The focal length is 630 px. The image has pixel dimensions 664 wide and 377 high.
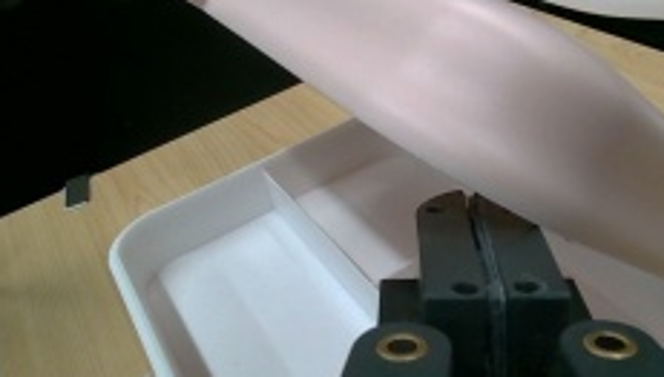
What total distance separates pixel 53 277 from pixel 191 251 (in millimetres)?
242

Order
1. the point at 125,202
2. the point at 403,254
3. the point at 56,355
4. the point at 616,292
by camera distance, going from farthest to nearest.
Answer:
the point at 125,202, the point at 56,355, the point at 403,254, the point at 616,292

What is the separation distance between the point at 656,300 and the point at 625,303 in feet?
0.033

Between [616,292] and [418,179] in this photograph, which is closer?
[616,292]

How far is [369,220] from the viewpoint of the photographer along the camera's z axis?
0.975ft

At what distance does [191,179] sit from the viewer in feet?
1.857

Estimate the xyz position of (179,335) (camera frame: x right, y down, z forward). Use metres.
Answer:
(-0.062, 0.061, 0.268)

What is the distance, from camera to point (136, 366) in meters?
0.404

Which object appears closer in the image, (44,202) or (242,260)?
(242,260)

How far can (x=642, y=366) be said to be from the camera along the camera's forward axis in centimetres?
6.2

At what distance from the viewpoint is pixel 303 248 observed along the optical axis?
288 millimetres

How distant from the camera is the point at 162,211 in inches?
11.45

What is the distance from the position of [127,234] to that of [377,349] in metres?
0.231

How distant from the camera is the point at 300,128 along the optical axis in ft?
1.942

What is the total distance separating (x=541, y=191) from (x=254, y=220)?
0.241 m

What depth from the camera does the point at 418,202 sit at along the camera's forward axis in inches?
11.78

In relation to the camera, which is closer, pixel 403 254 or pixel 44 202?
pixel 403 254

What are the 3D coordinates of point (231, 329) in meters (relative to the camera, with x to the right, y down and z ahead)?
(-0.040, 0.058, 0.262)

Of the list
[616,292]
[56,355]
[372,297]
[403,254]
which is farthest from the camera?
[56,355]

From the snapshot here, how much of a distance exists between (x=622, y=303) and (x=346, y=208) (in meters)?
0.145

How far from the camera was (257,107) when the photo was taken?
0.647m

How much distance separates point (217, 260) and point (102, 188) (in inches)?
12.93

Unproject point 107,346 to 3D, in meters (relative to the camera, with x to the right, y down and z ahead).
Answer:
(-0.143, 0.102, 0.424)
